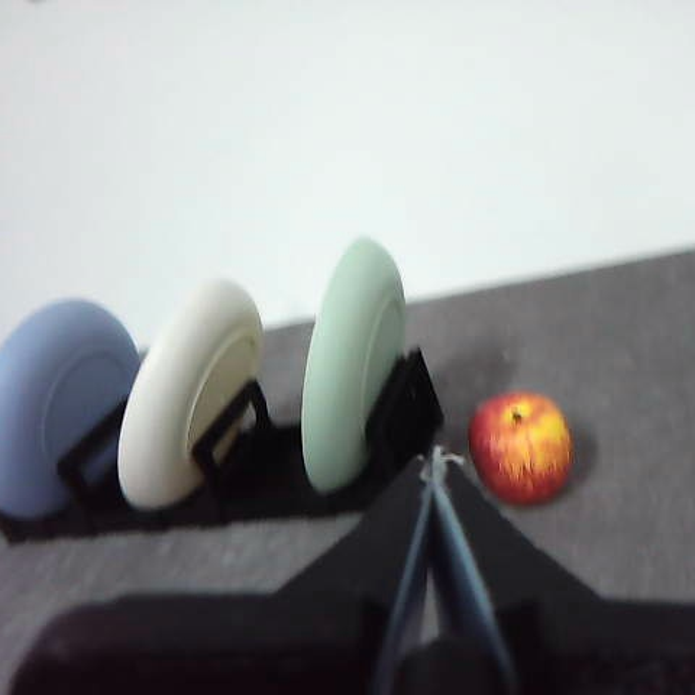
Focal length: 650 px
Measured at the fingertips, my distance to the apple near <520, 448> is 299mm.
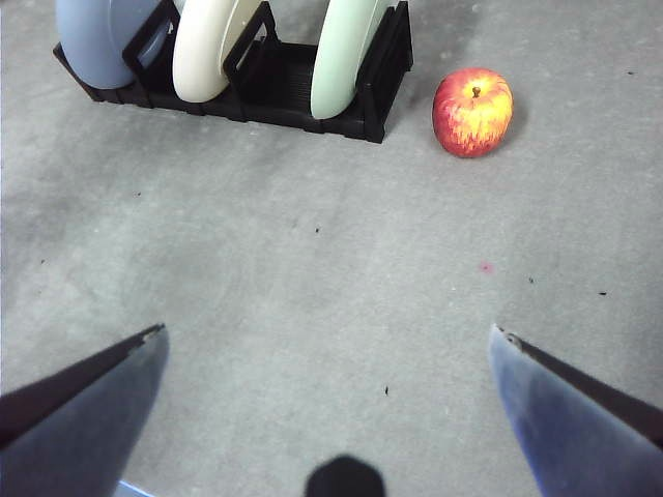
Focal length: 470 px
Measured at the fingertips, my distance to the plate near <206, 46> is 372mm.
